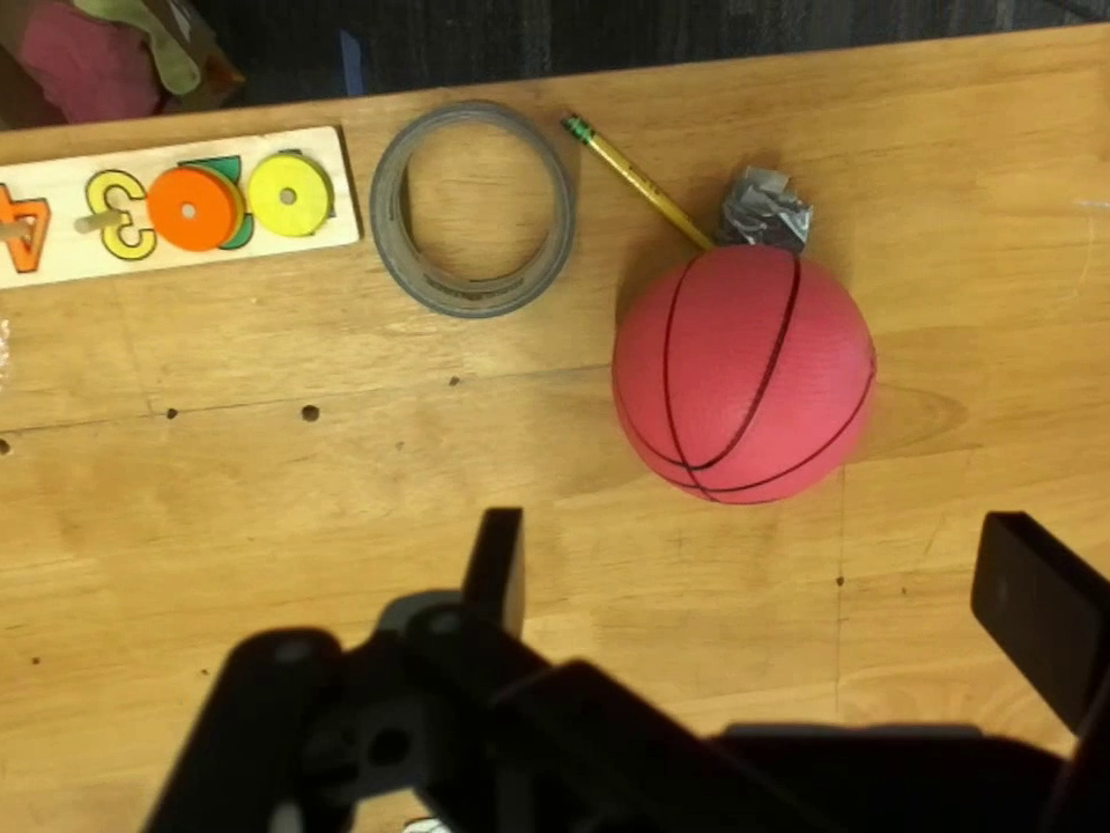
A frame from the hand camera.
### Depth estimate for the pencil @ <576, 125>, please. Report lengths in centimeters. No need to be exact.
40 cm.

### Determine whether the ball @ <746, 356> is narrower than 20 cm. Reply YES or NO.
YES.

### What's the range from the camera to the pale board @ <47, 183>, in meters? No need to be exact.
0.38 m.

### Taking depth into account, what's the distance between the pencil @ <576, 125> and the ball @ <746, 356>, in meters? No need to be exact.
0.15 m.

